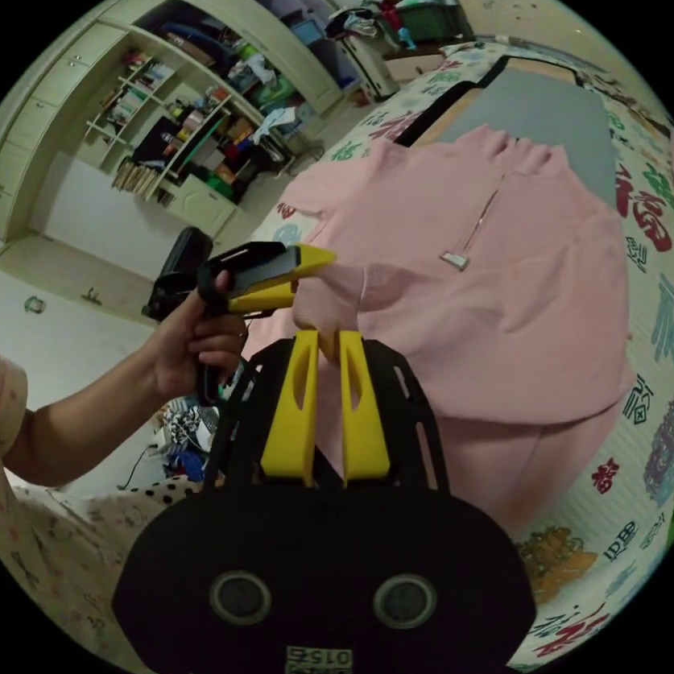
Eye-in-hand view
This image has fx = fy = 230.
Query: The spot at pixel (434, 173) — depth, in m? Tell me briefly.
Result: 0.331 m, roughly.
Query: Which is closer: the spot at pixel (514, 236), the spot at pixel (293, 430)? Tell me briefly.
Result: Looks like the spot at pixel (293, 430).
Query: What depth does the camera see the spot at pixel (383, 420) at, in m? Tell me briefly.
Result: Somewhere near 0.073 m.
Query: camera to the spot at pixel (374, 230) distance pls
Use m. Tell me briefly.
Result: Approximately 0.367 m.
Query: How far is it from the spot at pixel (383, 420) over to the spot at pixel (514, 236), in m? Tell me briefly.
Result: About 0.324 m apart.
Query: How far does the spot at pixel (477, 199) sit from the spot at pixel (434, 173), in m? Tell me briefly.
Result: ~0.108 m
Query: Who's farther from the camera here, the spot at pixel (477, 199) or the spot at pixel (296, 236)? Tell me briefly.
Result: The spot at pixel (296, 236) lies farther out.
